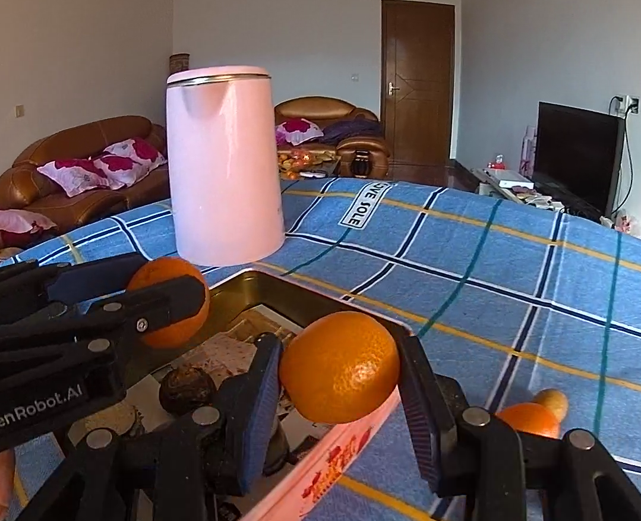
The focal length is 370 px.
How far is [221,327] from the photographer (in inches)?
11.42

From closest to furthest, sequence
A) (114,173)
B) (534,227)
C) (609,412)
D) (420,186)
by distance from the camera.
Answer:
(609,412)
(534,227)
(420,186)
(114,173)

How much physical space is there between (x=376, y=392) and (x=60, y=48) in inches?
139.92

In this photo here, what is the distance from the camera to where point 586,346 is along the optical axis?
0.24 meters

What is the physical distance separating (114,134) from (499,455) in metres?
3.40

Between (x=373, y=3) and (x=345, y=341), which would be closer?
(x=345, y=341)

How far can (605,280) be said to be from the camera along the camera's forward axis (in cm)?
28.6

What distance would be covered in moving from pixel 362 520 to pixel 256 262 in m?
0.30

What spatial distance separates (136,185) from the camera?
2267 mm

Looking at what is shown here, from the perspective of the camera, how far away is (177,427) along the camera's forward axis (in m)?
0.07

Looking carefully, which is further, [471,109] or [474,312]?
[471,109]

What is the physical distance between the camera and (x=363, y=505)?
15.5 centimetres

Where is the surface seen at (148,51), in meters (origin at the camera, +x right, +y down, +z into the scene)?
(-2.006, -2.368, 3.358)

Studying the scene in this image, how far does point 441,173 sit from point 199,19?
3556mm

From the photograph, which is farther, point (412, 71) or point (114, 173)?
point (412, 71)

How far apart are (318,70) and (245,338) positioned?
422.6 cm

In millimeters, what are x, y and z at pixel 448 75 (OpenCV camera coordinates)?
(1532, -2238, 3805)

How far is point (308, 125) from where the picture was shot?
344.9 cm

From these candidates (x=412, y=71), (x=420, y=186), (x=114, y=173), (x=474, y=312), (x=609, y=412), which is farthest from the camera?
(x=412, y=71)

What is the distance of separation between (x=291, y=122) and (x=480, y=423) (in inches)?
146.24

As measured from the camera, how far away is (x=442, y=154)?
426.5cm

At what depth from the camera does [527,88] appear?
2127 mm

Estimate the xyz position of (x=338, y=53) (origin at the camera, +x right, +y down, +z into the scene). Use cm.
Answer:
(18.5, -239.3, 374.8)
